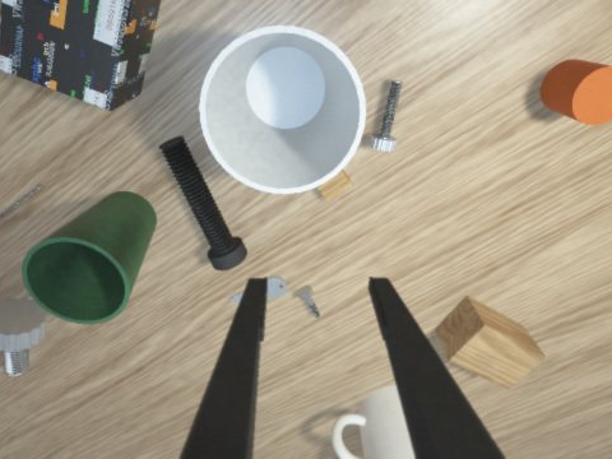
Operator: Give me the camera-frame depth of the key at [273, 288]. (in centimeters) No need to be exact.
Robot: 38 cm.
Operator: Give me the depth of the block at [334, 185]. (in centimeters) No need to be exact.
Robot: 33 cm.
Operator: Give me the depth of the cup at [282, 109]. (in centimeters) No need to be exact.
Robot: 31 cm.
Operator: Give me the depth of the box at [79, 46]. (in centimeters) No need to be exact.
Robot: 24 cm.
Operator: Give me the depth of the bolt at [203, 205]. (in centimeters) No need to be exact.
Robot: 32 cm.
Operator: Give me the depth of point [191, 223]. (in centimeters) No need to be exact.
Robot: 35 cm.
